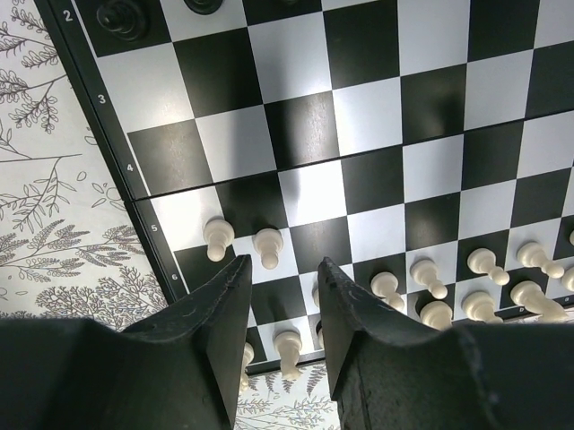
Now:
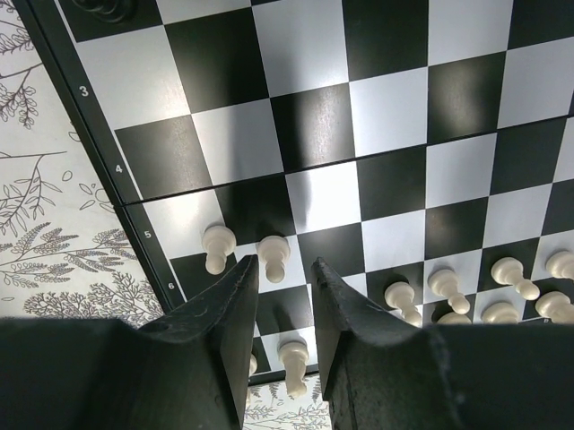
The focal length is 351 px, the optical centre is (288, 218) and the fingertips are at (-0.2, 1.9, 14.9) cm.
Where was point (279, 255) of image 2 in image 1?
[273, 245]
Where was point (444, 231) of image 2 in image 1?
[422, 224]
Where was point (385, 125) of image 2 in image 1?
[365, 128]
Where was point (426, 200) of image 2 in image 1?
[404, 195]
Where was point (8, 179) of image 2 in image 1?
[28, 179]
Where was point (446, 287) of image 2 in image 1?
[426, 275]
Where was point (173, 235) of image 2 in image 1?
[177, 228]
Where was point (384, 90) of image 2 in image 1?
[363, 97]
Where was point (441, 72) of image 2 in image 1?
[412, 81]
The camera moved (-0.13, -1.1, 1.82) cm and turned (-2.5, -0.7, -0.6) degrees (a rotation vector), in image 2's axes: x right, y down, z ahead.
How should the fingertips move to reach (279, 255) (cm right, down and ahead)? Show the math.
Same point in image 1: (273, 245)
Lens distortion: small
With the camera's turn undone = (273, 245) rotated by (2.5, 0.7, 0.6) degrees = (277, 229)
Shift in y = 229 - 255 = -26 px
Pixels from centre = 229 - 218 = 11 px
Depth = (focal length × move down - pixels from centre × move ahead) / shift = (351 × (-1.1) - 11 × 1.82) / (-26) = (-386.1 - 20.02) / (-26) = -406.12 / (-26) = 15.6 cm
Right of the camera = (x - centre x) × depth / focal length = (279 - 288) × 15.6 / 351 = -0.4 cm
Down from the camera = (y - centre y) × depth / focal length = (255 - 218) × 15.6 / 351 = 1.6 cm
From the fingertips = (right, down, depth) - fingertips = (-0.4, 1.6, 15.6) - (-0.2, 1.9, 14.9) = (-0.2, -0.3, 0.7) cm
Would the fingertips close on that exact spot? maybe
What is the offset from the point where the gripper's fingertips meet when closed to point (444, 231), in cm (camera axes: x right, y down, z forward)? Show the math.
Same point in image 1: (422, 224)
Lens distortion: small
With the camera's turn undone = (422, 224) rotated by (2.5, 0.7, 0.6) degrees = (427, 210)
Shift in y = 210 - 231 = -21 px
Pixels from centre = 210 - 218 = -8 px
Depth = (focal length × move down - pixels from centre × move ahead) / shift = (351 × (-1.1) - (-8) × 1.82) / (-21) = (-386.1 - (-14.56)) / (-21) = -371.54 / (-21) = 17.7 cm
Right of the camera = (x - centre x) × depth / focal length = (444 - 288) × 17.7 / 351 = 7.9 cm
Down from the camera = (y - centre y) × depth / focal length = (231 - 218) × 17.7 / 351 = 0.7 cm
From the fingertips = (right, down, depth) - fingertips = (7.9, 0.7, 17.7) - (-0.2, 1.9, 14.9) = (8.1, -1.2, 2.8) cm
Would the fingertips close on that exact spot? no
